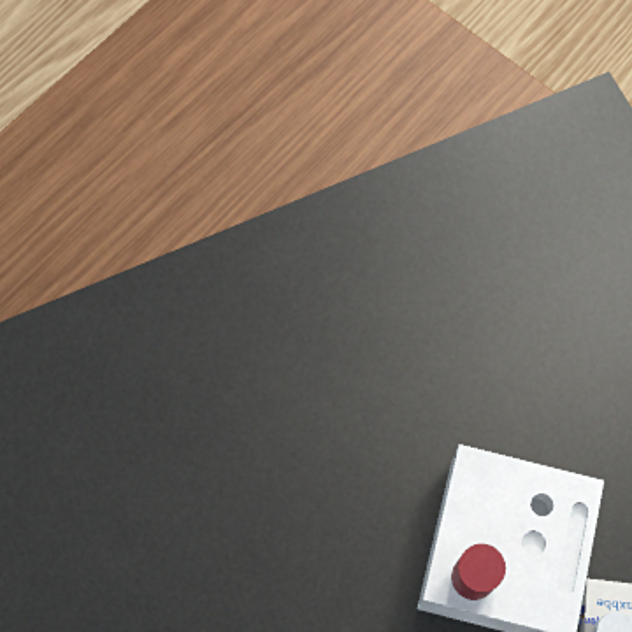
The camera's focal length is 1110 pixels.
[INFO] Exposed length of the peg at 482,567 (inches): 2
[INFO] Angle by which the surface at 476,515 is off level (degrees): 0
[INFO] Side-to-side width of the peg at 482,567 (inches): 1
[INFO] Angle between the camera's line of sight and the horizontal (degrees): 70
